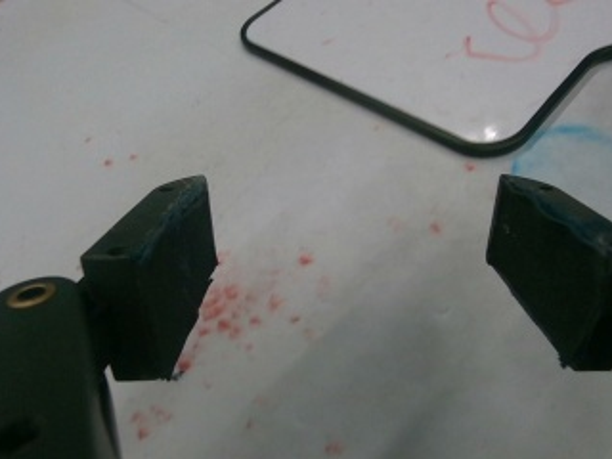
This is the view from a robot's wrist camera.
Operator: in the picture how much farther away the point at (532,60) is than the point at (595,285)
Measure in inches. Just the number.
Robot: 3.7
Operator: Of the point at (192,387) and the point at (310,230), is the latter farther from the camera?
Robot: yes
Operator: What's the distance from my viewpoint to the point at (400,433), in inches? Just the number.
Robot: 4.3
